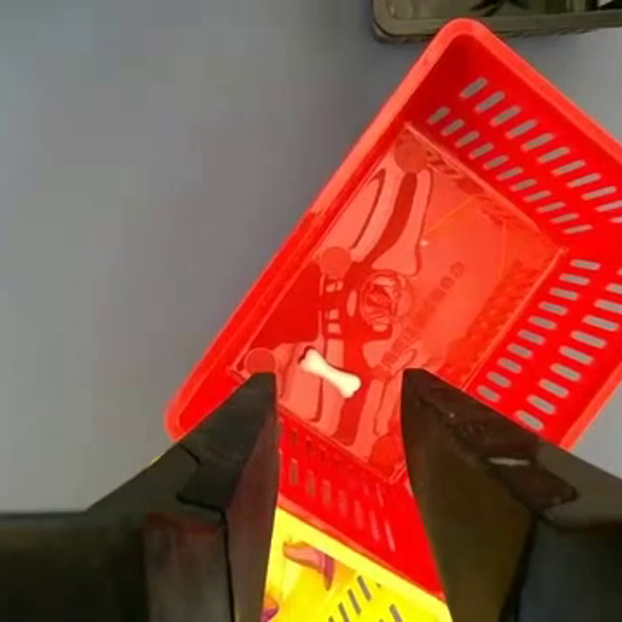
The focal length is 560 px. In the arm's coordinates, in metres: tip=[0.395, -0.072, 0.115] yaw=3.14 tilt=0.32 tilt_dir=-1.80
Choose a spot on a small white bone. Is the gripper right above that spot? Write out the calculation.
Small white bone: at (327, 375)
Spot straight below the gripper: (287, 343)
Gap right in the picture ≈ 0.016 m
Gap up in the picture ≈ -0.013 m
Picture right, in the arm's axes = (cos(yaw), sin(yaw)) = (cos(3.14), sin(3.14)) = (-1.000, 0.002)
Picture up, in the arm's axes = (-sin(yaw), cos(yaw)) = (-0.002, -1.000)
Move = gap right × picture right + gap up × picture up = 0.016 × (-1.000, 0.002) + (-0.013) × (-0.002, -1.000) = (-0.016, 0.013) m
Goal = tip + move = (0.395, -0.072) + (-0.016, 0.013) = (0.379, -0.059) m
Distance to move = √((-0.016)² + 0.013²) = 0.021 m
Lined up (within 0.02 m)? 0.021 ≥ 0.02, so no
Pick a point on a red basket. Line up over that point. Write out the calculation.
Red basket: at (545, 275)
Spot straight below the gripper: (287, 343)
Gap right in the picture ≈ 0.107 m
Gap up in the picture ≈ 0.028 m
Picture right, in the arm's axes = (cos(yaw), sin(yaw)) = (cos(3.14), sin(3.14)) = (-1.000, 0.002)
Picture up, in the arm's axes = (-sin(yaw), cos(yaw)) = (-0.002, -1.000)
Move = gap right × picture right + gap up × picture up = 0.107 × (-1.000, 0.002) + 0.028 × (-0.002, -1.000) = (-0.107, -0.028) m
Goal = tip + move = (0.395, -0.072) + (-0.107, -0.028) = (0.288, -0.100) m
Distance to move = √((-0.107)² + (-0.028)²) = 0.111 m
Lined up to begin with (within 0.02 m)? 0.111 ≥ 0.02, so no
